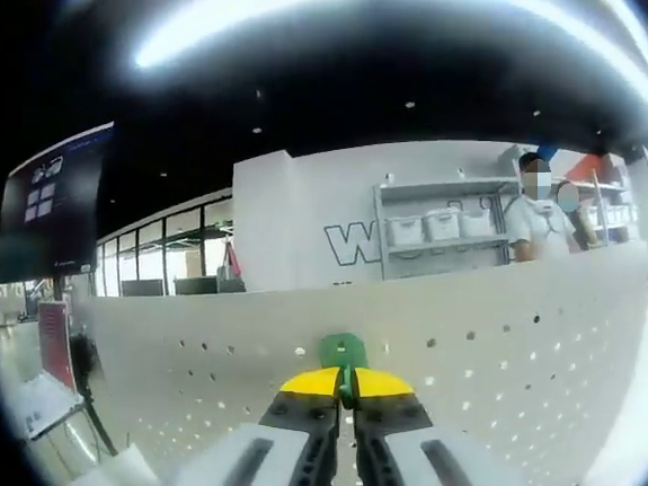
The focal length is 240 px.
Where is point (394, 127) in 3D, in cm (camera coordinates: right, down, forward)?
(79.0, -134.2, 243.9)

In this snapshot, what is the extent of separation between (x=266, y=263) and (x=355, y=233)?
1.046 meters

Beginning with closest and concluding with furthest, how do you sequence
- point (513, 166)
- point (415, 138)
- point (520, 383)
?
point (520, 383) → point (513, 166) → point (415, 138)

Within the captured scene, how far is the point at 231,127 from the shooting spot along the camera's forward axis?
226.0 cm

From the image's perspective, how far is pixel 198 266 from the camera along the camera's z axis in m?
3.603

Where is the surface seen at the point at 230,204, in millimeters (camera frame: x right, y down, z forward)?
(-1500, -622, 3581)

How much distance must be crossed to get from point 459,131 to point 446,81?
889 millimetres

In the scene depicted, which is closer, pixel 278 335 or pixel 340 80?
pixel 278 335

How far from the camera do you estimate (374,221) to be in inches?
101.70

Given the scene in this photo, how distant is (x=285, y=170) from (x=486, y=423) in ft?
9.421

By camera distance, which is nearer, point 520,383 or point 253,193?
point 520,383

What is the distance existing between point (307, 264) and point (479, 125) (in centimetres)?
272.2

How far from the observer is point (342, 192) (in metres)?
2.707

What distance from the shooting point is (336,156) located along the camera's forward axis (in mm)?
2772

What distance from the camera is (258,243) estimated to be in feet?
8.763

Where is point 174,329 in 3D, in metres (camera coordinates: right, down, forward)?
(-0.123, 0.067, 0.156)

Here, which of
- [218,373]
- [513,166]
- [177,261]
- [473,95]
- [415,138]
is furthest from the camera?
[177,261]

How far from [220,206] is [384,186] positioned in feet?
9.036

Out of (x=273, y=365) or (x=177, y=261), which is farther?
(x=177, y=261)

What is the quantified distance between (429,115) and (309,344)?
2.770 metres

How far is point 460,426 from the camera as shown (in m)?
0.104

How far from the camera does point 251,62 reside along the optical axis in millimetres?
1478

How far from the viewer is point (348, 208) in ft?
8.750
